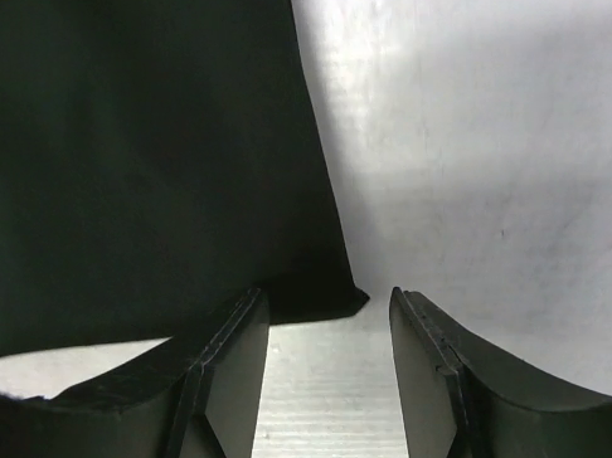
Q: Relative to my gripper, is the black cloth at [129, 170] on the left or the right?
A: left
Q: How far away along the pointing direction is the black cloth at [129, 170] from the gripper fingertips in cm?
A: 4.0 cm
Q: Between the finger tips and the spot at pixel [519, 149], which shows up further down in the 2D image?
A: the finger tips
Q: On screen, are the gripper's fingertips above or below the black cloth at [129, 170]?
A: below
